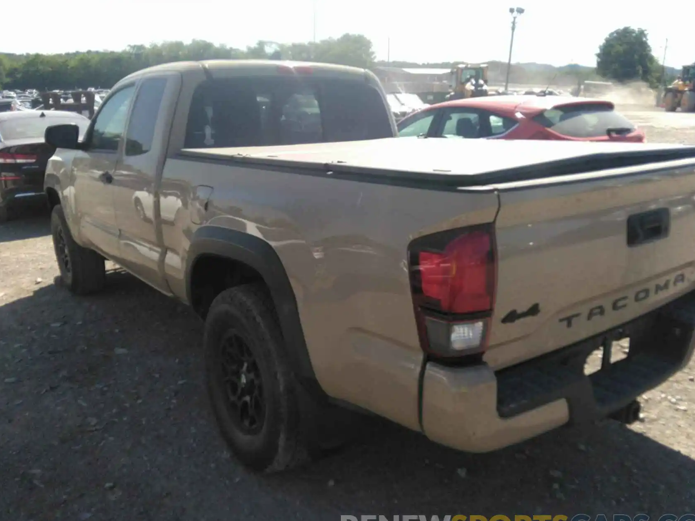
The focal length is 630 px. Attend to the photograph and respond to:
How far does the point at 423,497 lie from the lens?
291 centimetres

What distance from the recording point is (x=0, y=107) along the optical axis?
23698mm

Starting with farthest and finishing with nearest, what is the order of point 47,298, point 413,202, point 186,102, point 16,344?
point 47,298, point 16,344, point 186,102, point 413,202

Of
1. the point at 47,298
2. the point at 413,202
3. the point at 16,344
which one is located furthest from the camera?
the point at 47,298

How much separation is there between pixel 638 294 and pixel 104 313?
169 inches

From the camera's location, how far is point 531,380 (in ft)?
7.39

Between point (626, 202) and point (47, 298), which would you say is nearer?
point (626, 202)

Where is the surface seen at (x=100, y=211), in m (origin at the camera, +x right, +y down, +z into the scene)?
(-1.83, -0.36, 4.71)

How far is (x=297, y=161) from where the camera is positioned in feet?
8.68

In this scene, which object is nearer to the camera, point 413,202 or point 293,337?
point 413,202

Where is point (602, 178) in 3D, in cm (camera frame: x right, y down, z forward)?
(91, -29, 227)

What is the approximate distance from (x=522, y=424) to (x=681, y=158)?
1.55 m

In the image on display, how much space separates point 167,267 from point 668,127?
24608 millimetres

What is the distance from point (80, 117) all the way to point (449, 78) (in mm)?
34877

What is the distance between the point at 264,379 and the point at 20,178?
7.39 metres

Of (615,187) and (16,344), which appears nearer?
(615,187)

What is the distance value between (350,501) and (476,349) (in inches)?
48.6

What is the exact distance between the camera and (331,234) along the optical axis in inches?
93.1

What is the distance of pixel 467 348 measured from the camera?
2056 millimetres

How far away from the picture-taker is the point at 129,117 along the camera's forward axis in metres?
4.32

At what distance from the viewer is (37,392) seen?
402 cm

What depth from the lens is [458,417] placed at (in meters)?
2.04

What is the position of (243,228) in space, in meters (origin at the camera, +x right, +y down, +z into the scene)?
(-0.47, -0.14, 2.85)
